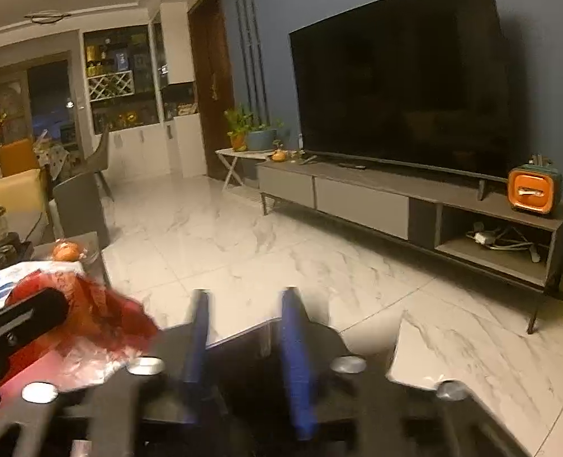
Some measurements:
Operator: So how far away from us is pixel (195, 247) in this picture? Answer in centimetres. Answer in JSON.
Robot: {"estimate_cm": 206.9}
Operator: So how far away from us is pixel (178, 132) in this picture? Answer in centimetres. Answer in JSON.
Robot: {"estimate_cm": 440.4}
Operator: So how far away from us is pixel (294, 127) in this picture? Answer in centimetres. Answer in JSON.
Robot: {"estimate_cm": 264.6}
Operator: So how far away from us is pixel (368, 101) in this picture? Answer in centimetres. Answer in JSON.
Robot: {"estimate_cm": 170.3}
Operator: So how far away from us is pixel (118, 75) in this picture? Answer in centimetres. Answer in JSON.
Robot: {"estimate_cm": 433.5}
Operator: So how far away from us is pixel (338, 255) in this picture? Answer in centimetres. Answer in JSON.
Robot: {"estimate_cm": 176.5}
